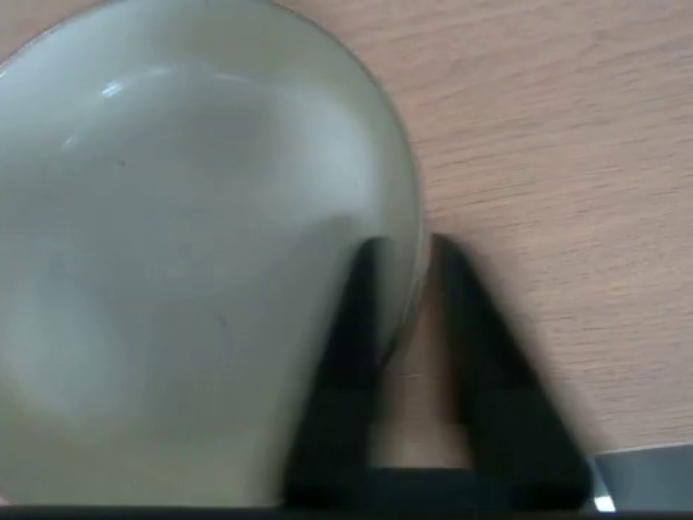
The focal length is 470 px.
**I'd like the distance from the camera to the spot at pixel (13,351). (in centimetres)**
14.6 centimetres

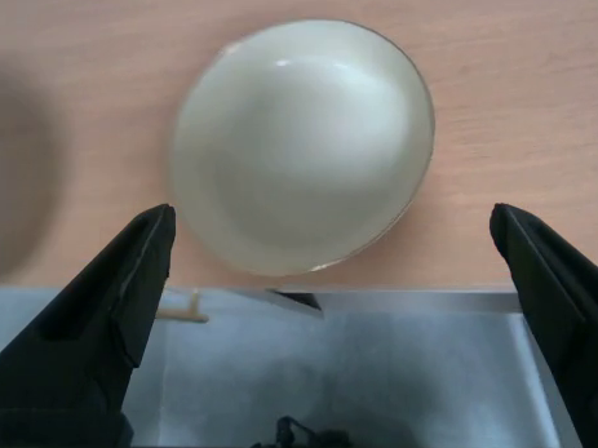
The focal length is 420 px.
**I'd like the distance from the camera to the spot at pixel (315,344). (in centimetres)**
99.1 centimetres

